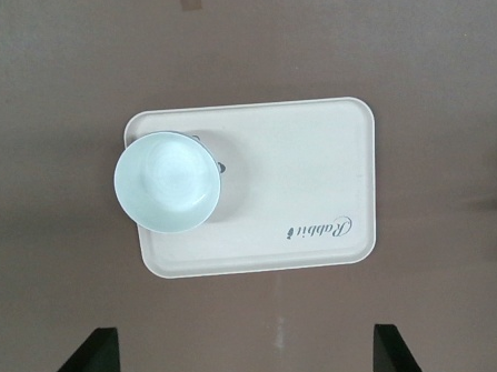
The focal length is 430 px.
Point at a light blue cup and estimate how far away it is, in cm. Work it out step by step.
Pixel: (167, 174)
Endpoints: (115, 182), (220, 182)
Size in pixels = 220 - 115 = 105 px
True size ~ 11.8 cm
Depth = focal length * true size / size in pixels = 430 * 11.8 / 105 = 48.3 cm
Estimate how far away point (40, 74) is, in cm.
50.6
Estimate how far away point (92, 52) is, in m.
0.50
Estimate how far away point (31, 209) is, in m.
0.54
